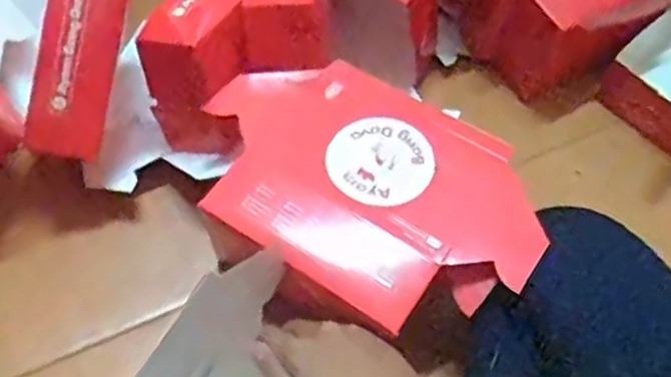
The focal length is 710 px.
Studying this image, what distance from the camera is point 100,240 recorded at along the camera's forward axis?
618 mm

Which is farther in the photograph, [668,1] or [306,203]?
[668,1]

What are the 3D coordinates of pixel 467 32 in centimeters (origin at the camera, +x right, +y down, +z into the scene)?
(13.7, -16.3, 73.9)

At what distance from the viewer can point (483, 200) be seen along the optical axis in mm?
538

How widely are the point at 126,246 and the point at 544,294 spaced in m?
0.355

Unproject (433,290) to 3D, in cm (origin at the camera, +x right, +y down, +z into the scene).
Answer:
(7.2, 7.5, 52.2)

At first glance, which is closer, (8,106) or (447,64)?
(8,106)

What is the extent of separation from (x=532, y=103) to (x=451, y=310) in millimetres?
324

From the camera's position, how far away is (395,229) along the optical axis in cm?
52.2

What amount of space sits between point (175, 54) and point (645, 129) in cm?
47.9

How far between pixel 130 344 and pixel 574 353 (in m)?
0.350

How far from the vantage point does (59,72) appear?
0.560 meters

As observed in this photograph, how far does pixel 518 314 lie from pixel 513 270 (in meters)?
0.032

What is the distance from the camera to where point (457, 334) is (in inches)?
20.71

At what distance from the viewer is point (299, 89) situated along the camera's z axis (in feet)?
1.951

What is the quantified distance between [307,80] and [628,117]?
351 mm

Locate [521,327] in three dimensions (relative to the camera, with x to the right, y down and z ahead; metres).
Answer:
(0.133, 0.100, 0.508)

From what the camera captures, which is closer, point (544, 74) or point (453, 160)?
point (453, 160)

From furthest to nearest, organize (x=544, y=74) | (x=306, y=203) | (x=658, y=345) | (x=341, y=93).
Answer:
(x=544, y=74)
(x=341, y=93)
(x=306, y=203)
(x=658, y=345)

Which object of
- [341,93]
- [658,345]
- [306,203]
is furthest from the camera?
[341,93]

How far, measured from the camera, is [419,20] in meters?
0.660

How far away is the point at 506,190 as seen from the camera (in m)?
0.547

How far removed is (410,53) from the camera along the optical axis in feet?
2.240
